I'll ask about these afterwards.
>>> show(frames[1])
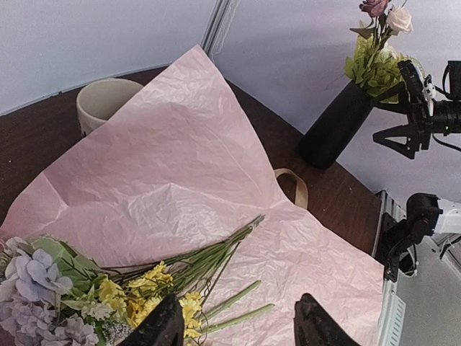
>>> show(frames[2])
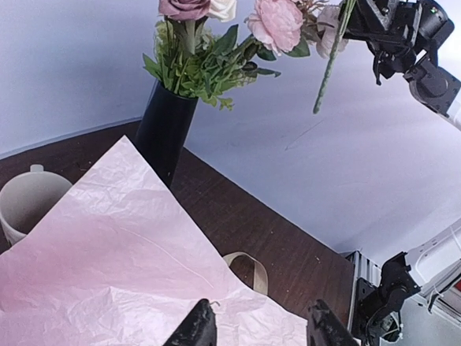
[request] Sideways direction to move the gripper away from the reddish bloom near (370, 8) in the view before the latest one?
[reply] left
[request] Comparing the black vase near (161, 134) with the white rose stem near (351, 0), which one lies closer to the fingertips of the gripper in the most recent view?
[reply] white rose stem
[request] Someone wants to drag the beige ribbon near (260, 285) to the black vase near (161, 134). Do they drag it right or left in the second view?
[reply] left
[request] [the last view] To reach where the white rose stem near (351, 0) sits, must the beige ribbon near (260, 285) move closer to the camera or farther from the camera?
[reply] closer
